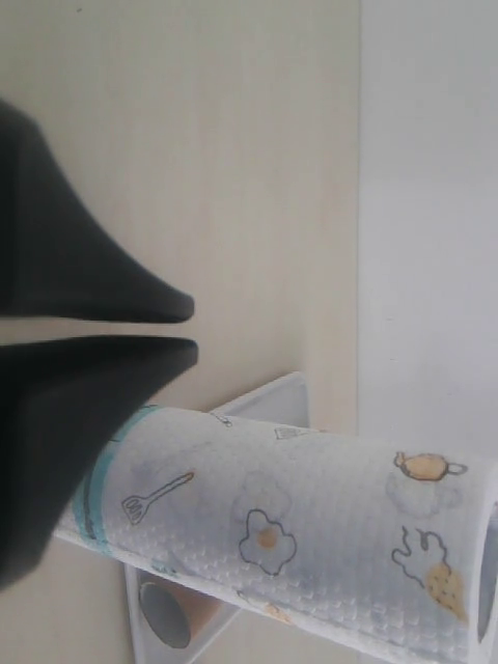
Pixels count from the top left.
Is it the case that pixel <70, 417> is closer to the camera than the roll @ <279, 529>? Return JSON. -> {"result": true}
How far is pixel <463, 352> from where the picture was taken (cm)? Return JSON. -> {"result_cm": 60}
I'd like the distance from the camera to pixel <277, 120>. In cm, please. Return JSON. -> {"result_cm": 48}
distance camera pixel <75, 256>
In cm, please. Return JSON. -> {"result_cm": 7}
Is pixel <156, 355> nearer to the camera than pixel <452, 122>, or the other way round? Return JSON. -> {"result": "pixel <156, 355>"}
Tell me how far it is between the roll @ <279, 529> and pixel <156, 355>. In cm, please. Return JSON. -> {"result_cm": 12}
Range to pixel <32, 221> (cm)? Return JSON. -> {"result_cm": 5}
